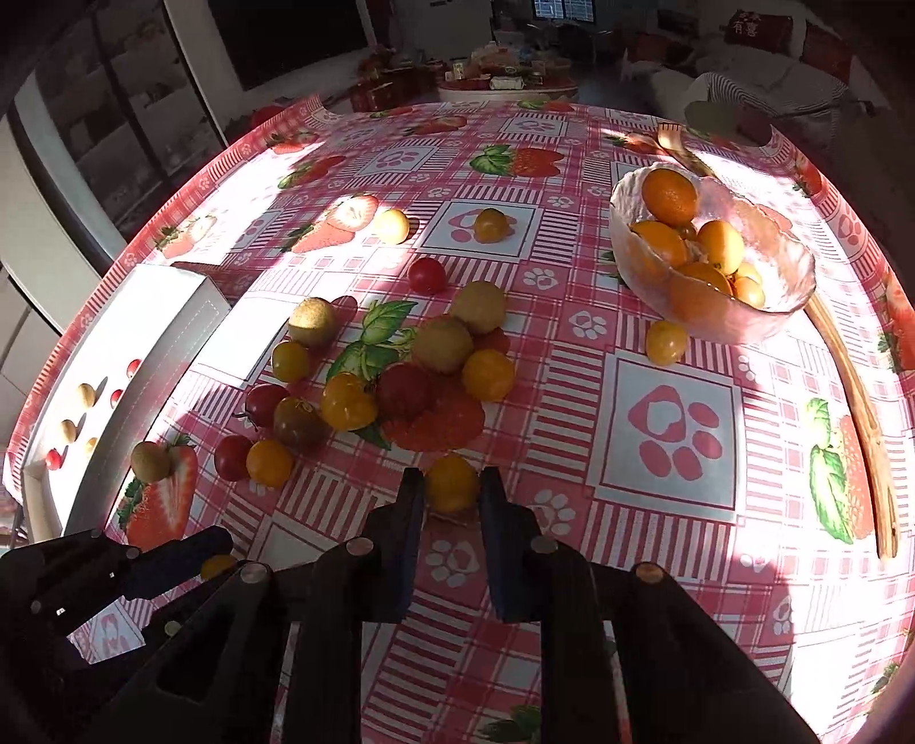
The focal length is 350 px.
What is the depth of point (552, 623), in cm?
5.7
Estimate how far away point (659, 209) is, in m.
0.151
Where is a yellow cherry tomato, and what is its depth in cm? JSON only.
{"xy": [347, 409], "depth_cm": 13.8}
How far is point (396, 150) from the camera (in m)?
0.320
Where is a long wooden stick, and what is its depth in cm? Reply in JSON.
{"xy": [668, 138], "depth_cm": 26.5}
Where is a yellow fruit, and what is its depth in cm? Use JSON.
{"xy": [719, 241], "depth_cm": 14.2}
